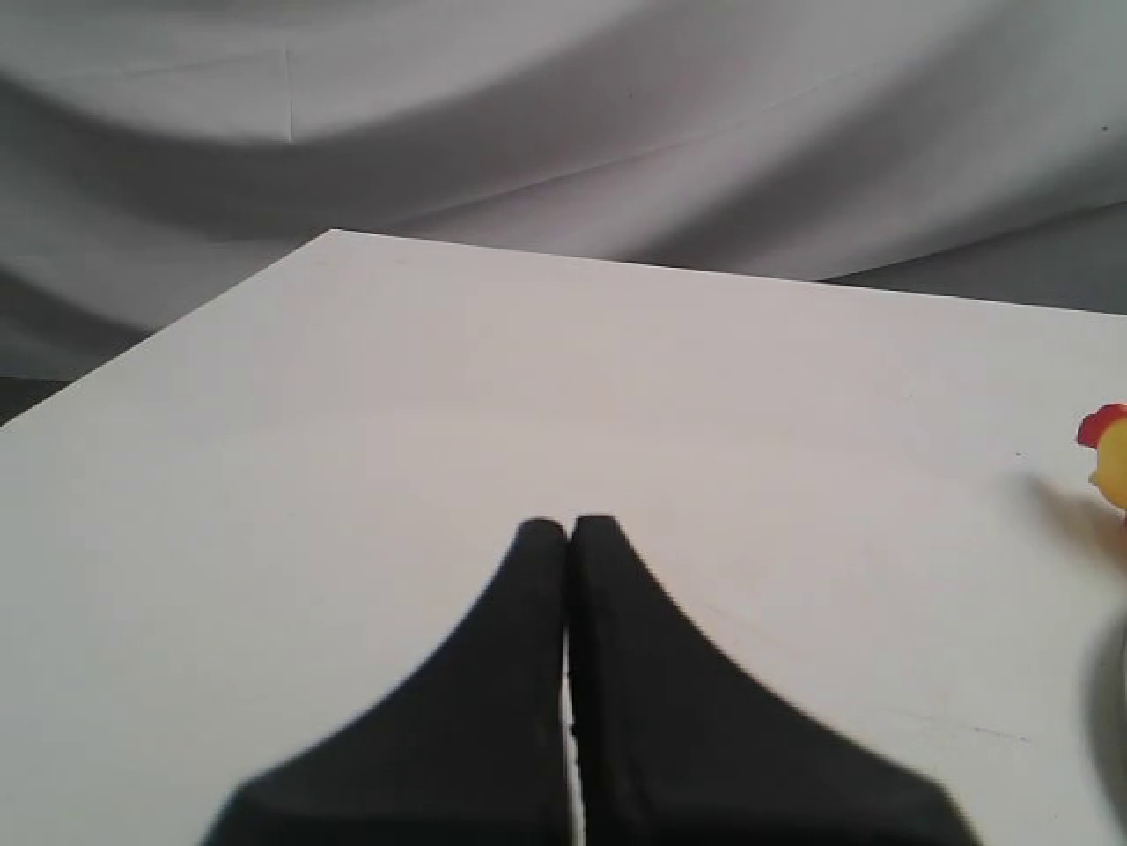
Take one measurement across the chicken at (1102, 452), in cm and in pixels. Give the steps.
Physical size ≈ 4.2 cm
Edge pixels: (1102, 408), (1102, 494)
Size in the image = 494 - 408 = 86 px
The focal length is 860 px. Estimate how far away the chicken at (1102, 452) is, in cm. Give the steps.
Depth = focal length * physical size / size in the image = 860 * 4.2 / 86 = 42.0 cm
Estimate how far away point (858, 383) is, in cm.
55.3
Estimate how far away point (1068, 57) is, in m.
0.767
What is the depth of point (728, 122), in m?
0.872
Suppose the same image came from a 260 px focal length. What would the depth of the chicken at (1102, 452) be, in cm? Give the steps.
Depth = focal length * physical size / size in the image = 260 * 4.2 / 86 = 12.7 cm
